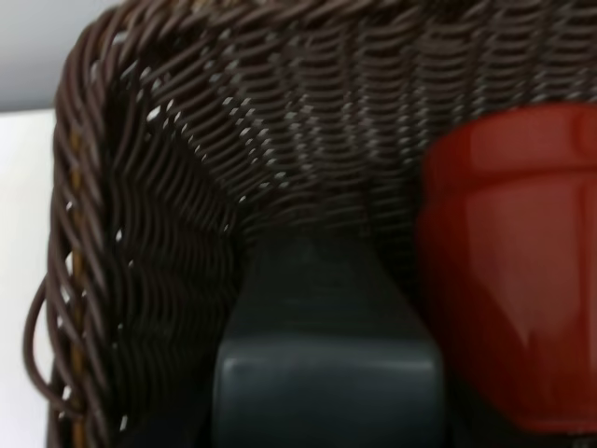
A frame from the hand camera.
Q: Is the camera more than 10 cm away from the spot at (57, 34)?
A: yep
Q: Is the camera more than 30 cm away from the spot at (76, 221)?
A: nope
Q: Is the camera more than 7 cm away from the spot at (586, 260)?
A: yep
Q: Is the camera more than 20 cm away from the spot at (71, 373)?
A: nope
